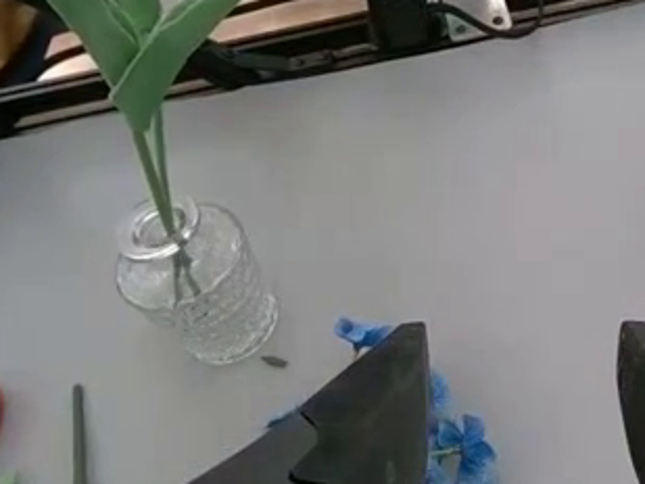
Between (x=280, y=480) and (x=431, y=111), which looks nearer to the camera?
(x=280, y=480)

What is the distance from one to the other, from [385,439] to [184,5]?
19.2 centimetres

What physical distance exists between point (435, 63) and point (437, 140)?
0.291 feet

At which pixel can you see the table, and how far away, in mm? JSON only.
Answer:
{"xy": [514, 424], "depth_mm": 348}

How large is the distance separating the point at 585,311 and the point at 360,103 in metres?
0.256

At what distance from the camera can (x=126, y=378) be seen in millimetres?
444

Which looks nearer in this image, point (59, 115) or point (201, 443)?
point (201, 443)

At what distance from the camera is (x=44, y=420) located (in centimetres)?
44.2

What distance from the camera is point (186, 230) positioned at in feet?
1.220

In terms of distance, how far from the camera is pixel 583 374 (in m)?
0.353

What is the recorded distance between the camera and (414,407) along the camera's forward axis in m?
0.083

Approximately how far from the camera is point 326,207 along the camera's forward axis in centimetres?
48.4

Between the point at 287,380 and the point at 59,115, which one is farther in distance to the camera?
the point at 59,115

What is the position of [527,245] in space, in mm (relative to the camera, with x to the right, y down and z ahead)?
(130, 2, 415)

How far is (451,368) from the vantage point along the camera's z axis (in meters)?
0.381

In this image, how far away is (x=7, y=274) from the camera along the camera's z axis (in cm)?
53.1

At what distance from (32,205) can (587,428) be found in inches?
17.50

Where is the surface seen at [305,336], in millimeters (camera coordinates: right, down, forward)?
(-8, 58, 424)
